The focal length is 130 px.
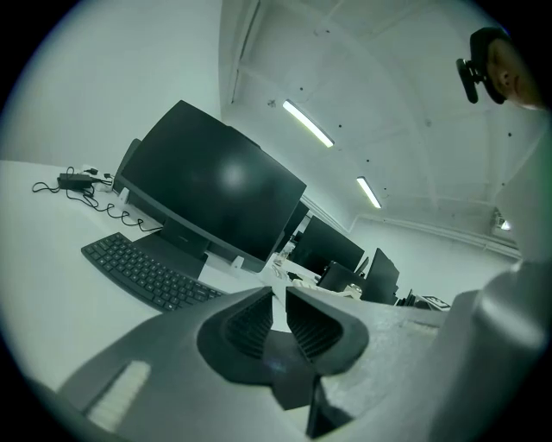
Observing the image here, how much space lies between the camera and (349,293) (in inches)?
17.98

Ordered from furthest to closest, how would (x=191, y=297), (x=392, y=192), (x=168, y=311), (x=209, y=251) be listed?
(x=392, y=192), (x=209, y=251), (x=191, y=297), (x=168, y=311)

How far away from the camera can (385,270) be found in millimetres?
628

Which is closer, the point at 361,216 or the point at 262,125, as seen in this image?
the point at 262,125

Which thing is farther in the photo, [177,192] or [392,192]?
[392,192]

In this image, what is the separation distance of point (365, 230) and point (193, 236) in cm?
415.6

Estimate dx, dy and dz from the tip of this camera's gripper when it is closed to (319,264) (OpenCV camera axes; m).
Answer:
(0.305, 0.260, 0.790)

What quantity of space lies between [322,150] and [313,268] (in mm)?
2923

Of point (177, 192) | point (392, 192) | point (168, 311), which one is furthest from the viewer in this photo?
point (392, 192)

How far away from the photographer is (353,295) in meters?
0.44

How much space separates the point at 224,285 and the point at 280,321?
0.697 feet

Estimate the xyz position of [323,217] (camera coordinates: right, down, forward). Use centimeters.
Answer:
(129.9, -10.5, 346.2)

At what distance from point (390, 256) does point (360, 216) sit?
1648mm

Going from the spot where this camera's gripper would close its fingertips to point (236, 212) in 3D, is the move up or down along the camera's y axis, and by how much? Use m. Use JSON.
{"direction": "up", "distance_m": 0.079}

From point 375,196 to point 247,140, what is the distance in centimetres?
315.1

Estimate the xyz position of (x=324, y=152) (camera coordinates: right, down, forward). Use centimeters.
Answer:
(115.9, -167.7, 282.2)

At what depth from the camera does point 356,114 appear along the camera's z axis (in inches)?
65.99

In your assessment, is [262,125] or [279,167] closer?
[279,167]

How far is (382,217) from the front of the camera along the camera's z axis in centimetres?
317.2

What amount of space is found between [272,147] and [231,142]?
2980 millimetres

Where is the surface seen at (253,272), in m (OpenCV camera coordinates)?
(-0.113, 0.243, 0.597)

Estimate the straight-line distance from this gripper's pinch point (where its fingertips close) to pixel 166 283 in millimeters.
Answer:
279

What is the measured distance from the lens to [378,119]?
1.52 m

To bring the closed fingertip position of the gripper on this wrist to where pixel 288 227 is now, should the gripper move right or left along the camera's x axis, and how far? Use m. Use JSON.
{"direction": "right", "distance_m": 0.065}

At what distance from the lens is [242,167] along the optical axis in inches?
14.20

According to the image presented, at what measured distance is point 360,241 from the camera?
3.31m

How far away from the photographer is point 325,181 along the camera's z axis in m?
3.39
